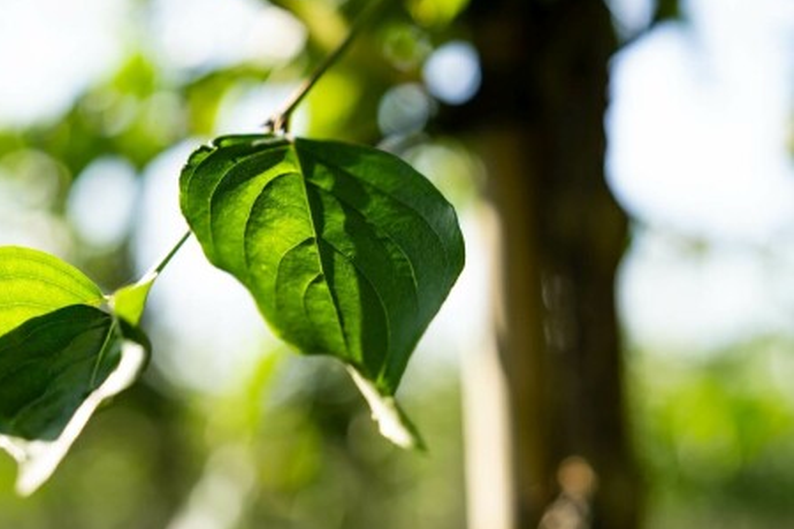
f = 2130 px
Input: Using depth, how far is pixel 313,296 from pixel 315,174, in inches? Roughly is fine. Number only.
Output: 1
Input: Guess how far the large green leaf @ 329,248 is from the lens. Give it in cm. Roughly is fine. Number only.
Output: 51
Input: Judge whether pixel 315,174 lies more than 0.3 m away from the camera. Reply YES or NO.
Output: YES
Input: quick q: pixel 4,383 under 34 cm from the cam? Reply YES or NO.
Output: NO
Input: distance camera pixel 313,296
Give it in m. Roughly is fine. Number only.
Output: 0.51
